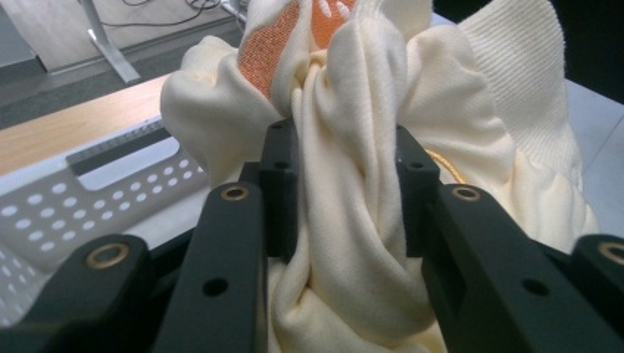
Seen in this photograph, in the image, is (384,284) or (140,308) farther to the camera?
(384,284)

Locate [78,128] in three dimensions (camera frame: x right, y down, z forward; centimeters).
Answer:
(-27.7, -5.7, 37.6)

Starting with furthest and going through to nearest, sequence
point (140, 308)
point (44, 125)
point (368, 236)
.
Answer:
point (44, 125), point (368, 236), point (140, 308)

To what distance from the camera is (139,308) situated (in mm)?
59

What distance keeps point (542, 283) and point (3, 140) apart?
1.613ft

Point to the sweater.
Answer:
(353, 147)

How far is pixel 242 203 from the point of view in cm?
7.5

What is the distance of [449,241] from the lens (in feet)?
0.236

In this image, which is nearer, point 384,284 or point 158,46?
point 384,284

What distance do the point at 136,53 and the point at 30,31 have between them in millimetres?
446

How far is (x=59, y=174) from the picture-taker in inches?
8.91

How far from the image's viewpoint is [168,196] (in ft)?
1.012

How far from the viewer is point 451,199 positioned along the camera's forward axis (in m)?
0.078

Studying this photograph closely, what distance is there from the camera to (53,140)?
0.362 m

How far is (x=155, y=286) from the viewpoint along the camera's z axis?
0.067 meters

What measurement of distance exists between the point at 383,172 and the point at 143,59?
5.510ft

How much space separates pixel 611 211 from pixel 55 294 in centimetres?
50.4

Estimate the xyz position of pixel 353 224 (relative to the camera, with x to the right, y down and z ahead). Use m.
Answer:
(0.011, 0.013, 0.085)
